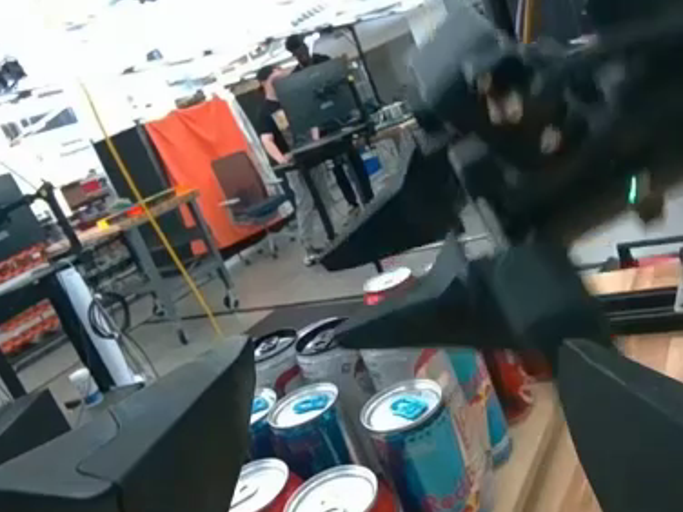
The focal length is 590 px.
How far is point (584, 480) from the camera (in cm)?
48.7
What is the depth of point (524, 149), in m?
0.210
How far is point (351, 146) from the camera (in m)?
4.601
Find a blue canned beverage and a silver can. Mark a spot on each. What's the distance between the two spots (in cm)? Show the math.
Blue canned beverage: at (306, 420), depth ~ 37.9 cm
Silver can: at (278, 371), depth ~ 44.9 cm
Difference across the image ~ 3.2 cm
Depth difference = 44.9 - 37.9 = 7.0 cm
Distance = sqrt(difference across the image**2 + depth difference**2) = sqrt(3.2**2 + 7.0**2) = 7.7 cm
